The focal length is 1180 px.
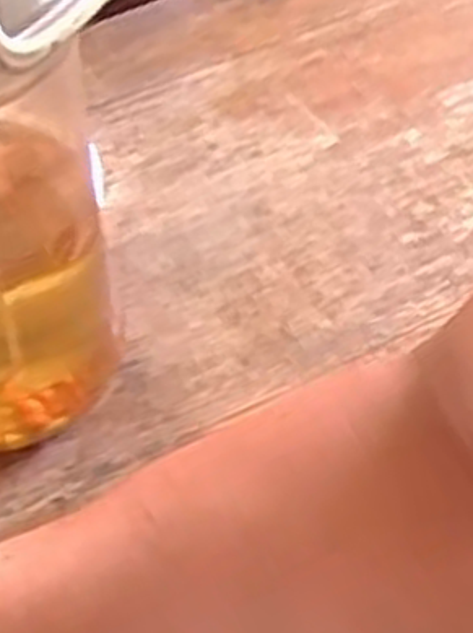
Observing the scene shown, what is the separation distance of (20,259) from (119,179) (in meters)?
0.155

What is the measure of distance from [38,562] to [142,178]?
0.838 ft

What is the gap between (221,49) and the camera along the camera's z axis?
589 mm

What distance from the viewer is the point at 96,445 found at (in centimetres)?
42.3

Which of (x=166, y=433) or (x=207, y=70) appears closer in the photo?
(x=166, y=433)

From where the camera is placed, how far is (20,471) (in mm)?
415

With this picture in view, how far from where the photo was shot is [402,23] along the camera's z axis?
23.56 inches

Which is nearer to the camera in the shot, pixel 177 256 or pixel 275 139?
pixel 177 256

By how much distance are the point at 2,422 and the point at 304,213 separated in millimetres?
166

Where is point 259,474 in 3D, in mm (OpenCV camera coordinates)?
(6, 41, 305)

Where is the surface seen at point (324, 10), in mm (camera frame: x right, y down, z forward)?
(45, -157, 608)

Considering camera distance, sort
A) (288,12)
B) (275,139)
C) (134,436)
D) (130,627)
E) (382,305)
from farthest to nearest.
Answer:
1. (288,12)
2. (275,139)
3. (382,305)
4. (134,436)
5. (130,627)

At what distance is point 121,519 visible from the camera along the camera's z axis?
0.306 m

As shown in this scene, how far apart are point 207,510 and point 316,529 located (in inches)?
1.14

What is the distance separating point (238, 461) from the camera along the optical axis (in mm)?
311

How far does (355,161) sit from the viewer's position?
527mm

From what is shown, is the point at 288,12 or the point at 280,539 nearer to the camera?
the point at 280,539

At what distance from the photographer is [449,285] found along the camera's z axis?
1.554 ft

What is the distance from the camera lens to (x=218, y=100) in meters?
0.562

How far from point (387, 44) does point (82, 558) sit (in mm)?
364

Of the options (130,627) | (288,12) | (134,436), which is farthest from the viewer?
(288,12)

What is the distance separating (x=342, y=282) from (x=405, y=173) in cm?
7.3

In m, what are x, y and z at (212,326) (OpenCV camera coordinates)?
(-0.010, 0.004, 0.462)
